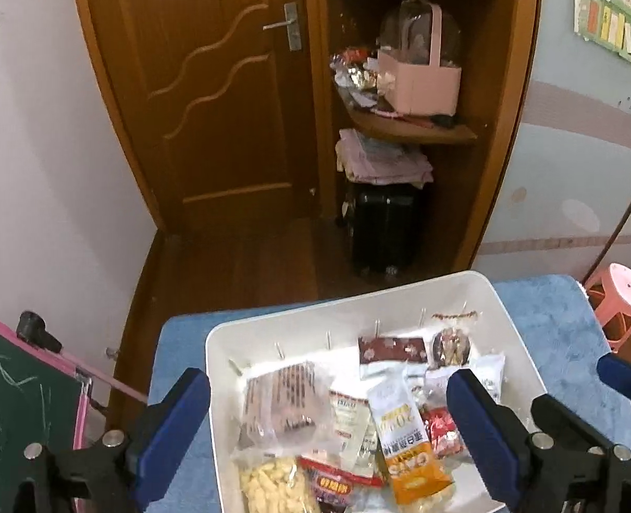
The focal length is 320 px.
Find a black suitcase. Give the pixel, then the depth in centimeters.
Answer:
(383, 230), 114.6 centimeters

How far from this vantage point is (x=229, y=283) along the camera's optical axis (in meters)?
1.362

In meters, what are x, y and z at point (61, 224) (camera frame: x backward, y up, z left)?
(-0.813, 0.127, 0.838)

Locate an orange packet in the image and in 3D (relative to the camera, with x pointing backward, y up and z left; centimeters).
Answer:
(410, 457), at (-21.8, -16.5, -7.8)

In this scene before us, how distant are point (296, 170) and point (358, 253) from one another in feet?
1.620

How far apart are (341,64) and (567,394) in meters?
1.095

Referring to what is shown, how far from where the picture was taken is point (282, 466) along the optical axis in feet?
0.806

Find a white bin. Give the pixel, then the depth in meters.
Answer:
[497, 320], 0.312 meters

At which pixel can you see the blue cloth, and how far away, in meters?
(560,350), 0.341 meters

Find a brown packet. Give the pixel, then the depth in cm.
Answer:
(392, 350), 36.3 cm

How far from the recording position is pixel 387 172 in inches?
40.04

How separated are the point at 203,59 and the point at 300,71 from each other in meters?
0.379

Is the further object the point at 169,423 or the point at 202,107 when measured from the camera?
the point at 202,107

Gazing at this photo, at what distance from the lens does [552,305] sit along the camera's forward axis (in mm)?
392

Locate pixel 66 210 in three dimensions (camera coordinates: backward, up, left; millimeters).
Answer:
(-838, 178, 841)

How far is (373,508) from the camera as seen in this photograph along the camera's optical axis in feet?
0.803

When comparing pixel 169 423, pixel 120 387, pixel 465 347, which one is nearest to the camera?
pixel 169 423

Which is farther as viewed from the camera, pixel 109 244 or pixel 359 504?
pixel 109 244

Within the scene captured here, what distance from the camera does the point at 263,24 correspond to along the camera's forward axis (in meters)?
0.939

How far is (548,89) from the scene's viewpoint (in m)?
0.533

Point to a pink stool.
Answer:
[622,297]

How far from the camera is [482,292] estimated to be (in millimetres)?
336

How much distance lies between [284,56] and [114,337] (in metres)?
1.256
